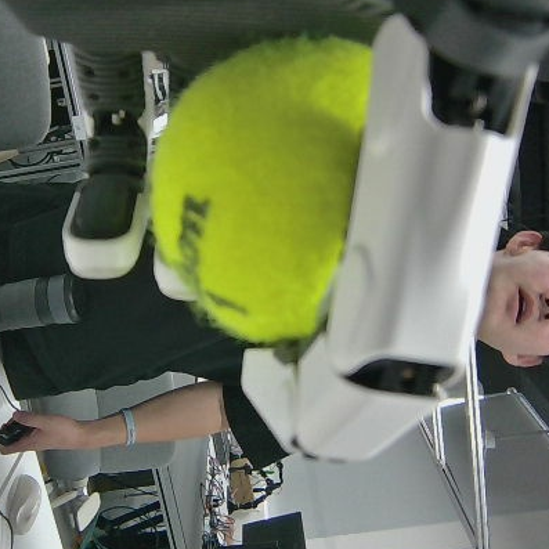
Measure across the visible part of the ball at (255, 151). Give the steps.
True span ≈ 5.6 cm
Edge pixels: (227, 333), (273, 41)
Span in the image = √((273 - 227)² + (333 - 41)²) = 296 px
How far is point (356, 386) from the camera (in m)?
0.096
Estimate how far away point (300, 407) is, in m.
0.111
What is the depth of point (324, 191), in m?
0.101
